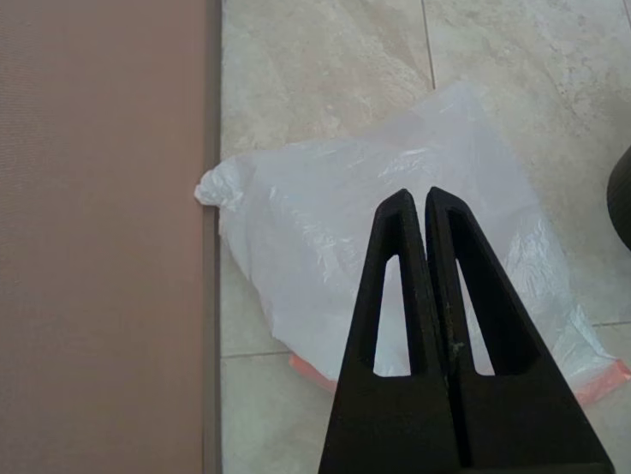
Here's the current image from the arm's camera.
Between point (x=372, y=51) and point (x=521, y=213), the one closer to the camera is point (x=521, y=213).
The distance from the camera to point (x=378, y=53) exceeds that to point (x=560, y=325) by 17cm.
Measured from the camera, point (x=550, y=318) is 63cm away.
